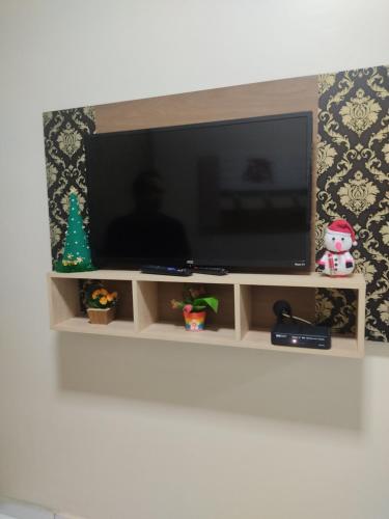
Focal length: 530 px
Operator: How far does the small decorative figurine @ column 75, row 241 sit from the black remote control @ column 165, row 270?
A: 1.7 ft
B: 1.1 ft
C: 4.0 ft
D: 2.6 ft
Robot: B
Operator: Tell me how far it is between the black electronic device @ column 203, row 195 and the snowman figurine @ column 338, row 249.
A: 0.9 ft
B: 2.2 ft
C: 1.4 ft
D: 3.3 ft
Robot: C
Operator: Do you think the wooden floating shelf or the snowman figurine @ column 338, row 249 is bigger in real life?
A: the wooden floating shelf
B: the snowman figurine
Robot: A
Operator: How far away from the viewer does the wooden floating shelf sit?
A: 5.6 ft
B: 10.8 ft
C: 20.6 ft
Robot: A
